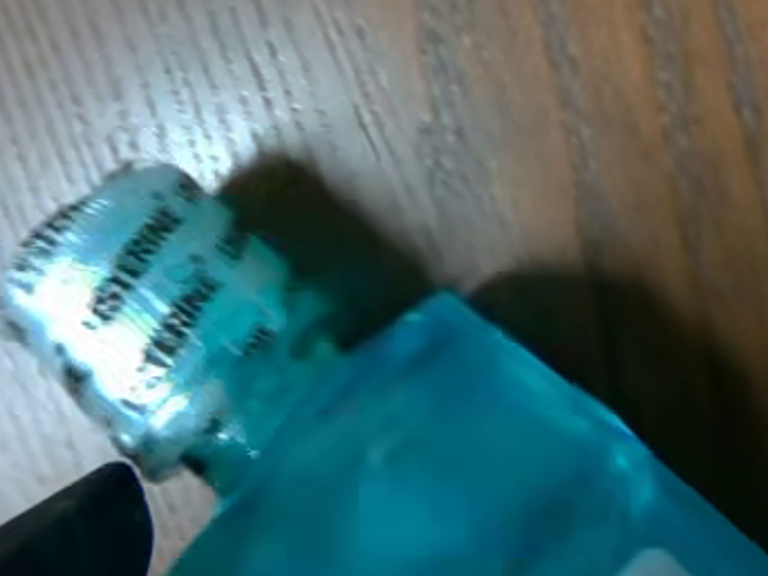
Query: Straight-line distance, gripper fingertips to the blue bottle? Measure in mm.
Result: ~16 millimeters.
